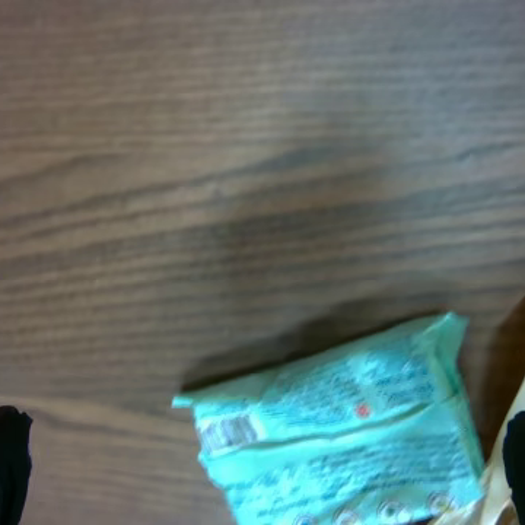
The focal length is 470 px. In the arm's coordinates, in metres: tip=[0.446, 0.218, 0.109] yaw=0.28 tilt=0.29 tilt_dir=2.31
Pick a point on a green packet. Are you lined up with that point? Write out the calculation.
Green packet: at (339, 438)
Where the gripper would land: (315, 298)
Gap right in the picture ≈ 0.012 m
Gap up in the picture ≈ -0.051 m
Picture right, in the arm's axes = (cos(yaw), sin(yaw)) = (cos(0.28), sin(0.28)) = (0.961, 0.276)
Picture up, in the arm's axes = (-sin(yaw), cos(yaw)) = (-0.276, 0.961)
Move = gap right × picture right + gap up × picture up = 0.012 × (0.961, 0.276) + (-0.051) × (-0.276, 0.961) = (0.026, -0.046) m
New position = tip + move = (0.446, 0.218) + (0.026, -0.046) = (0.472, 0.172) m
Length of the move = √(0.026² + (-0.046)²) = 0.053 m
Lined up (within 0.02 m)? 0.053 ≥ 0.02, so no
